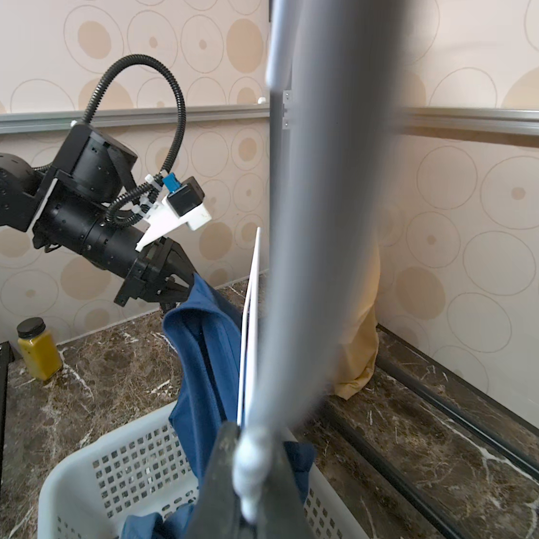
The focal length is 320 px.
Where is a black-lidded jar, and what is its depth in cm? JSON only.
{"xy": [38, 350], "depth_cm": 58.7}
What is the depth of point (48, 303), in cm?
72.4
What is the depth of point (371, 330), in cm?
58.6
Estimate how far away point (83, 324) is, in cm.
78.1
